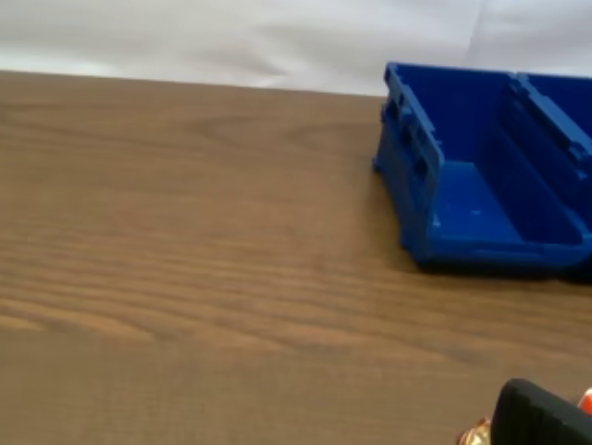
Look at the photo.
Prompt: Depth of the point at (406, 218) from the viewer?
1) 8 cm
2) 14 cm
3) 41 cm
4) 24 cm
Response: 3)

Prompt: Depth of the point at (185, 52) from the viewer?
1) 57 cm
2) 28 cm
Response: 1)

Prompt: Depth of the point at (548, 370) from the viewer?
1) 18 cm
2) 35 cm
3) 10 cm
4) 66 cm
Response: 2)

Prompt: Depth of the point at (118, 257) from the viewer?
1) 37 cm
2) 23 cm
Response: 1)

Prompt: Depth of the point at (4, 98) from the viewer?
1) 12 cm
2) 108 cm
3) 26 cm
4) 53 cm
Response: 4)

Prompt: Depth of the point at (539, 108) from the viewer?
1) 85 cm
2) 43 cm
3) 170 cm
Response: 2)

